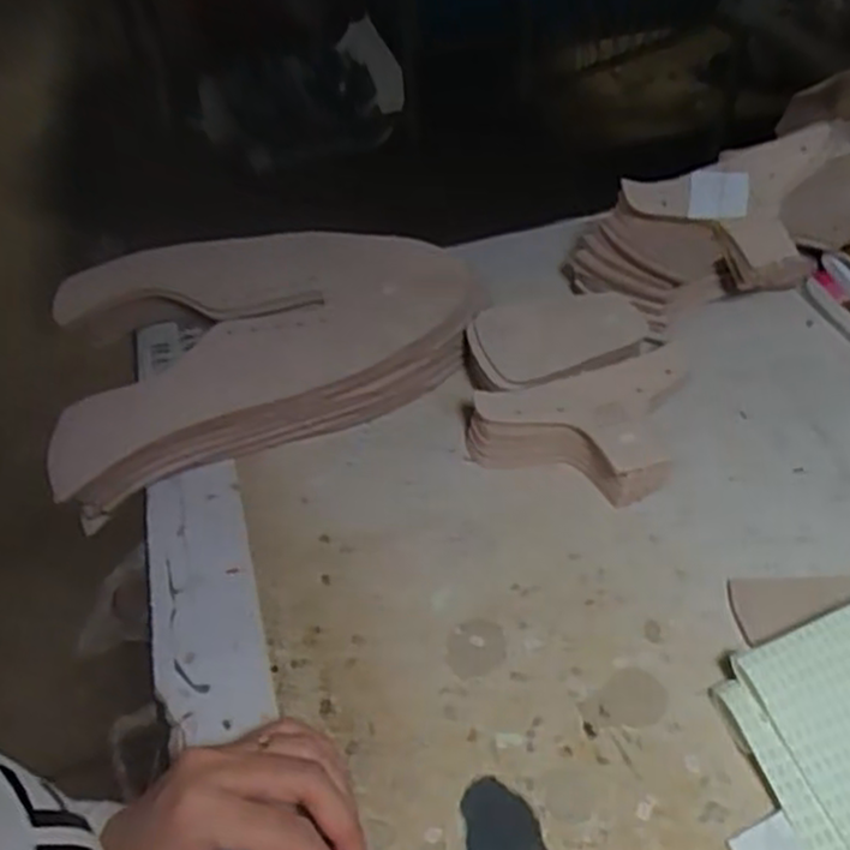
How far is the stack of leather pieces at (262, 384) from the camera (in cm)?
60.0
